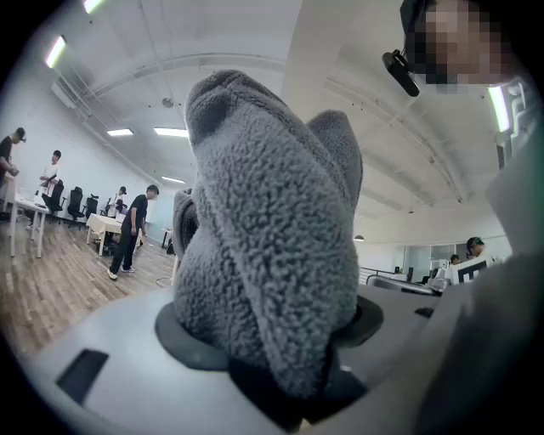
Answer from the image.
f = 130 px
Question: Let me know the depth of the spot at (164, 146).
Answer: Relative to the camera, the spot at (164, 146) sits at a depth of 3341 millimeters.

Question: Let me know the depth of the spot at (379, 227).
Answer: Relative to the camera, the spot at (379, 227) sits at a depth of 5434 millimeters.

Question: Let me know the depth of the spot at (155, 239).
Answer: Relative to the camera, the spot at (155, 239) sits at a depth of 4162 millimeters.

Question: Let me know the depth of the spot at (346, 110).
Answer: Relative to the camera, the spot at (346, 110) sits at a depth of 1628 millimeters.

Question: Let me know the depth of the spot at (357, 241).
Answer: Relative to the camera, the spot at (357, 241) sits at a depth of 6151 millimeters.

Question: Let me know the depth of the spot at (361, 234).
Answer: Relative to the camera, the spot at (361, 234) sits at a depth of 6065 millimeters.

